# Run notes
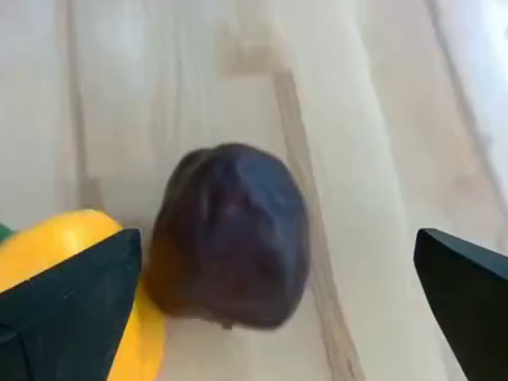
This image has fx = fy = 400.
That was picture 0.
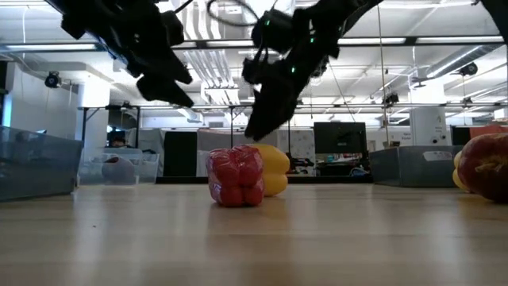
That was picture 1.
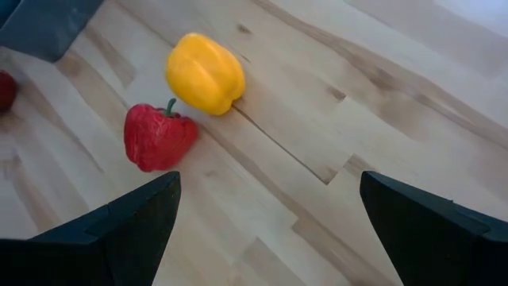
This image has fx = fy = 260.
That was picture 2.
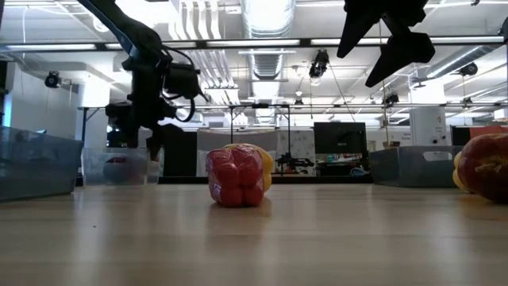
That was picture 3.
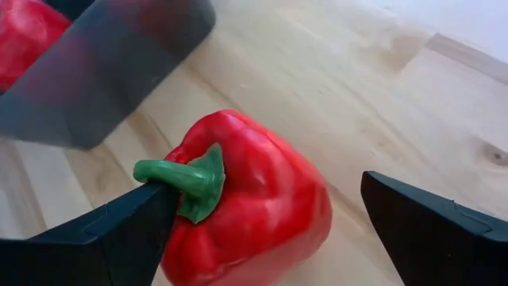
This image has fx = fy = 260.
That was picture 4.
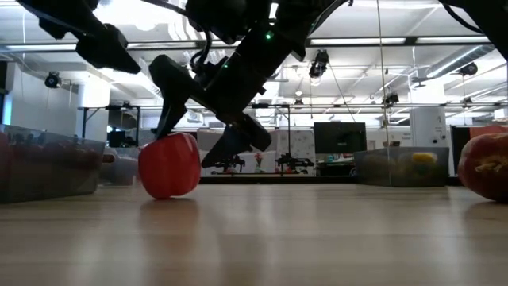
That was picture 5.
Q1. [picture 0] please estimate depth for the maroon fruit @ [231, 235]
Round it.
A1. about 14 cm

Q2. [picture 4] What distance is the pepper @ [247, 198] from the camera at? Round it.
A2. about 9 cm

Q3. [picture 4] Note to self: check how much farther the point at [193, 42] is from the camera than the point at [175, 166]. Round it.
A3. about 13 cm

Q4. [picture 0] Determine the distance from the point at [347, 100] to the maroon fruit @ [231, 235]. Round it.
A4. about 12 cm

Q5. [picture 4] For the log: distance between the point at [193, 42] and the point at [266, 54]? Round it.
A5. about 7 cm

